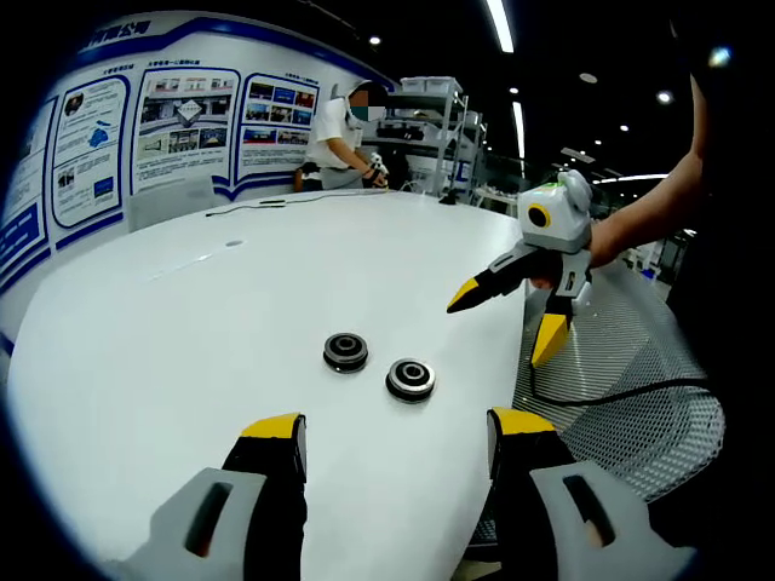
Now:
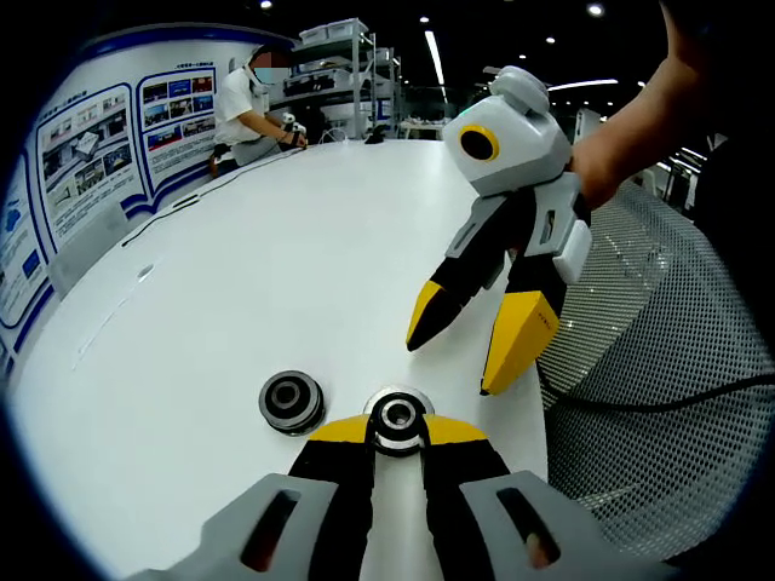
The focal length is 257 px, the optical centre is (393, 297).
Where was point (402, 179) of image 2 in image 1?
[462, 242]
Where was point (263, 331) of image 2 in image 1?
[334, 311]
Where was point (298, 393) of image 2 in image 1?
[354, 345]
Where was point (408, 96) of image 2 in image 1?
[489, 163]
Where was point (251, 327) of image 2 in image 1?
[325, 307]
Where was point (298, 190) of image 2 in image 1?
[375, 227]
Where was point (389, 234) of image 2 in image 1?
[439, 279]
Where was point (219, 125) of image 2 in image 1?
[311, 143]
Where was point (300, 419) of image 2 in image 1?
[352, 358]
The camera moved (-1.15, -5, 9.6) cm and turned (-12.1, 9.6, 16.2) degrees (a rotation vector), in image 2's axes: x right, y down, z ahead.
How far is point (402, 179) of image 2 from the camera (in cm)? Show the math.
In image 1: (462, 242)
Lens distortion: too large to triangulate
Depth by eye ≈ 58.2 cm
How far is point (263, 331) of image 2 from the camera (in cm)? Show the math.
In image 1: (334, 311)
Lens distortion: too large to triangulate
Depth by eye ≈ 21.0 cm
